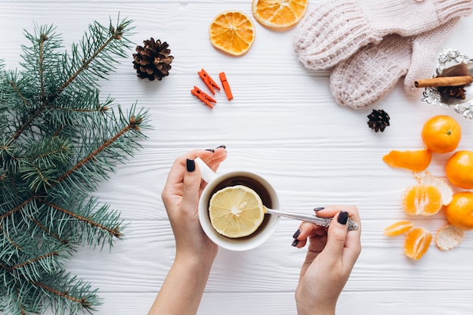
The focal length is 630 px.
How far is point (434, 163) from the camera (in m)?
0.846
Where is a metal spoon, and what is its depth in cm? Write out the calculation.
Location: (310, 218)
Endpoints: (264, 210), (358, 226)
Apparent size = sqrt((358 - 264)**2 + (226 - 210)**2) = 95 px
Actual size ~ 10.6 cm
Distance from the camera = focal length * actual size / apparent size = 630 * 10.6 / 95 = 70.3 cm
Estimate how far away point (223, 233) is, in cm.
68.0
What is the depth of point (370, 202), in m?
0.840
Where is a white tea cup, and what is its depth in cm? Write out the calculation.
Location: (233, 181)
Endpoints: (199, 158), (264, 242)
Apparent size = sqrt((264 - 199)**2 + (242 - 158)**2) = 106 px
Actual size ~ 11.7 cm
Distance from the camera = focal length * actual size / apparent size = 630 * 11.7 / 106 = 69.5 cm
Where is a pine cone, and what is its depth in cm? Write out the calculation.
Location: (153, 60)
Endpoints: (146, 77), (159, 39)
Apparent size = sqrt((159 - 146)**2 + (77 - 39)**2) = 40 px
Actual size ~ 5.1 cm
Distance from the camera = focal length * actual size / apparent size = 630 * 5.1 / 40 = 80.3 cm
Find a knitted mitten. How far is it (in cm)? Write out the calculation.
Location: (387, 66)
Endpoints: (333, 94), (459, 20)
Apparent size = sqrt((459 - 333)**2 + (94 - 20)**2) = 146 px
Actual size ~ 19.2 cm
Distance from the camera = focal length * actual size / apparent size = 630 * 19.2 / 146 = 82.8 cm
